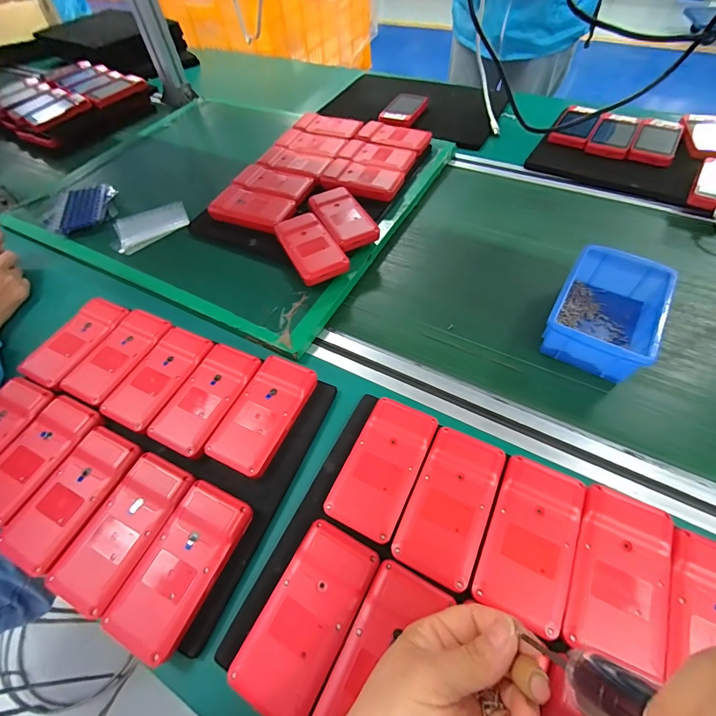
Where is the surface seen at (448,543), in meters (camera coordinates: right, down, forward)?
(0.071, 0.147, 0.291)

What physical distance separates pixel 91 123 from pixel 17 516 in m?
0.865

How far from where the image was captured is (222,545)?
0.991 feet

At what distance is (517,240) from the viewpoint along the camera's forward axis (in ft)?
1.848

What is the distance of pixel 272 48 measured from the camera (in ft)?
3.604

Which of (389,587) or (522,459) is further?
(522,459)

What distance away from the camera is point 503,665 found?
19.3 cm

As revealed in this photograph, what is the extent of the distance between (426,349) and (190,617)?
1.104 ft

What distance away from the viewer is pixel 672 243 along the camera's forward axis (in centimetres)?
52.2

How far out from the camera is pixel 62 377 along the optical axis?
413mm

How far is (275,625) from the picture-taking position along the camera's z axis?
268 mm

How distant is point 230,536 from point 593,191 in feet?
2.354

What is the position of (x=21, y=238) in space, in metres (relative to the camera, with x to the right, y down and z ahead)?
(-0.546, -0.194, 0.595)

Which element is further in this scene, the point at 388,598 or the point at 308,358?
the point at 308,358

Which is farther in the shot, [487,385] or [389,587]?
[487,385]

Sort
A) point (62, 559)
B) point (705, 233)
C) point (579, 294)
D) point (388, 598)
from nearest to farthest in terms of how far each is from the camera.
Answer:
point (388, 598) < point (62, 559) < point (579, 294) < point (705, 233)

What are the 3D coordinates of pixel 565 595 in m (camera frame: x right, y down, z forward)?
(0.151, 0.172, 0.267)

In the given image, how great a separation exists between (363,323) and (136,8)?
33.25 inches

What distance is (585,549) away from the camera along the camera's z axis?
28.2 cm

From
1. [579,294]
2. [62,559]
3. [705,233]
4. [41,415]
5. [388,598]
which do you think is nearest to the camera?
[388,598]

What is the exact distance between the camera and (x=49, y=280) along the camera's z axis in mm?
534

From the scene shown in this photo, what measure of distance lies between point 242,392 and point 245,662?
0.725 feet

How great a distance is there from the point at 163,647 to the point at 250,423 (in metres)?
0.177
